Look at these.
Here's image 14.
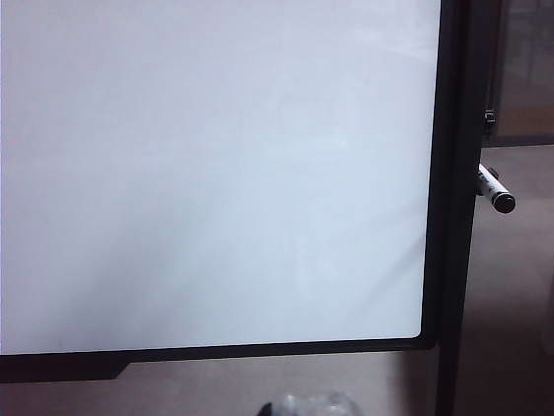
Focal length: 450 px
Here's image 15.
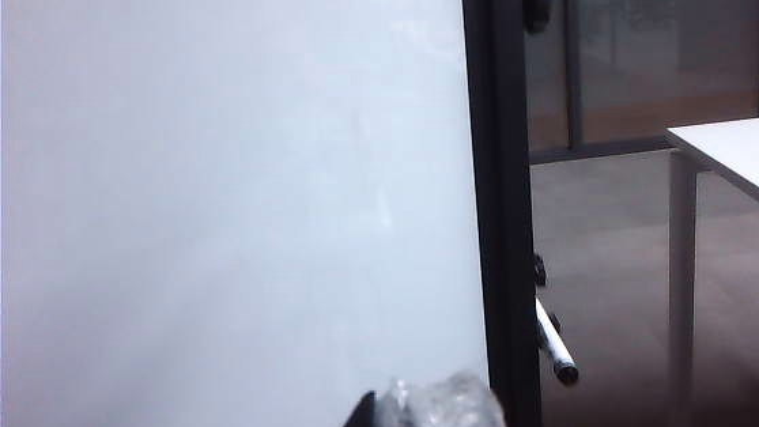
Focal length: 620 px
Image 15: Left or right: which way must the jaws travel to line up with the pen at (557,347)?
From what I can see, right.
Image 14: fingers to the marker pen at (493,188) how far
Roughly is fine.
308 mm, roughly.
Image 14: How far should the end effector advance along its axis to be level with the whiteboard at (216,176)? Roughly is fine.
Roughly 296 mm ahead of the tips.
